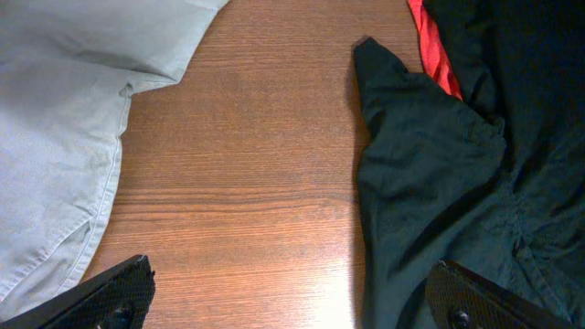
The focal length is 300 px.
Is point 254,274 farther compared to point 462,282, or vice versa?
point 254,274

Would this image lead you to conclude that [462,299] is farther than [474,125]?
No

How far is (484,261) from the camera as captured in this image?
0.335 meters

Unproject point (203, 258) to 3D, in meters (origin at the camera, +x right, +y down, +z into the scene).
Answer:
(-0.099, 0.109, 0.340)

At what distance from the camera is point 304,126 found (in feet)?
1.204

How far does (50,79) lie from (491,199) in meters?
0.532

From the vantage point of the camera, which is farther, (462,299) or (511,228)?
(511,228)

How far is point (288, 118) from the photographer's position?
36.6cm

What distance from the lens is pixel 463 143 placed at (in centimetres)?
34.7

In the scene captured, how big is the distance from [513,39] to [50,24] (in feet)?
1.828

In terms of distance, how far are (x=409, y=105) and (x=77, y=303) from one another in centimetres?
34.6

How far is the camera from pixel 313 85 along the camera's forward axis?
0.373 meters

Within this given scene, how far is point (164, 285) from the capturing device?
333mm

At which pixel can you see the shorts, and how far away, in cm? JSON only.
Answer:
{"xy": [55, 137], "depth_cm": 33.5}

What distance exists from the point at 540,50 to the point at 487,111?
10.3 cm

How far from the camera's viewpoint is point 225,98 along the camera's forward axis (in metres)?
0.360

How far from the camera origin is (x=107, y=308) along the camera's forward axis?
7.3cm

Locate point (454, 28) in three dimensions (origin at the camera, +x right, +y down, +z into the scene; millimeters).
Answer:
(212, -173, 377)
